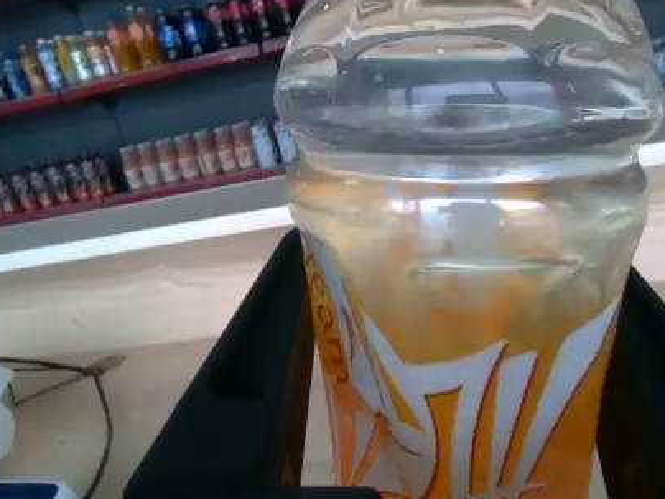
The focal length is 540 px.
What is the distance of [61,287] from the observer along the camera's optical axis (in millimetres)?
658

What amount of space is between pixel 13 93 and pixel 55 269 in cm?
159.3

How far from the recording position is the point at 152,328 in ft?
2.12

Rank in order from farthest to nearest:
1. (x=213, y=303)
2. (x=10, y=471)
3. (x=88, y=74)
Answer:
(x=88, y=74) > (x=213, y=303) > (x=10, y=471)

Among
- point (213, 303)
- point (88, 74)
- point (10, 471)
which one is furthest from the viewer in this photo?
point (88, 74)

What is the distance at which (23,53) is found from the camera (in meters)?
1.89

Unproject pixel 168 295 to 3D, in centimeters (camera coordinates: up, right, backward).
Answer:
(-5.1, -17.8, -62.0)

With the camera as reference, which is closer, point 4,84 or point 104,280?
point 104,280

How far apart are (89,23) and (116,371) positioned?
1653 mm

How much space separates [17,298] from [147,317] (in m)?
0.17

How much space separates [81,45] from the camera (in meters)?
1.86

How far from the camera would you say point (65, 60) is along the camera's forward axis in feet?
6.18

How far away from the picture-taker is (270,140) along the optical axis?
191.1cm

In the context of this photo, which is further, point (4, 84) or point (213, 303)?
point (4, 84)

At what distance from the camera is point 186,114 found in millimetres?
2028

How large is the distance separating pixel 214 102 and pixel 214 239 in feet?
5.02

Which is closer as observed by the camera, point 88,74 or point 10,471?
point 10,471

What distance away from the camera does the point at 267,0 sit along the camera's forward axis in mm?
1721

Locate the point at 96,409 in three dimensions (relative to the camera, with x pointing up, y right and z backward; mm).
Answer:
(-153, -224, -547)

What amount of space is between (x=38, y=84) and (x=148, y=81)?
1.102 feet

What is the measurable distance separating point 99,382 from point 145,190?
4.987ft

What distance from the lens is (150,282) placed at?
2.032ft

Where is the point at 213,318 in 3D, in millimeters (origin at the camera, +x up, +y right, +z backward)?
(-77, -130, -618)
